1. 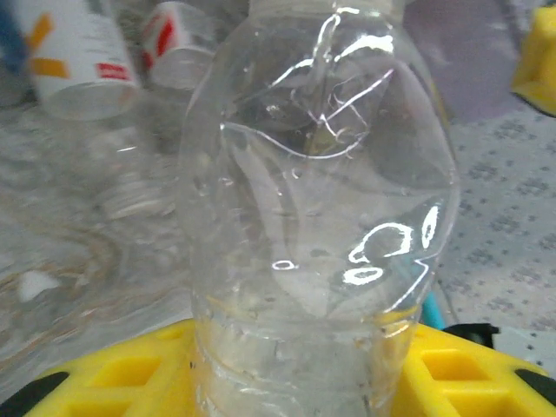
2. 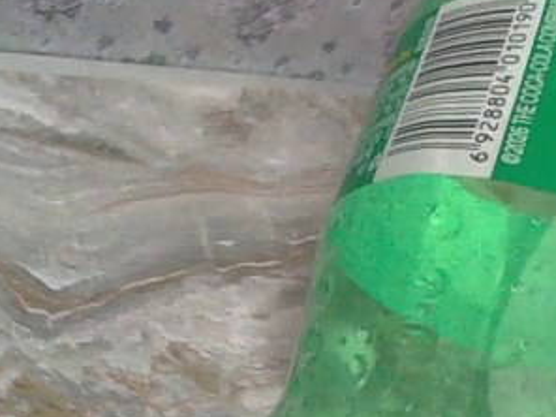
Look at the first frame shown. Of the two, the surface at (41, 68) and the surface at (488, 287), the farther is the surface at (488, 287).
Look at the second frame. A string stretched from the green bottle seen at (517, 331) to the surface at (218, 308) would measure 31 cm.
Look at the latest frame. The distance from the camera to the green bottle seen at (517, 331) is 7 cm.
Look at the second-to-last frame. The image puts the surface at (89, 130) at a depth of 28 cm.
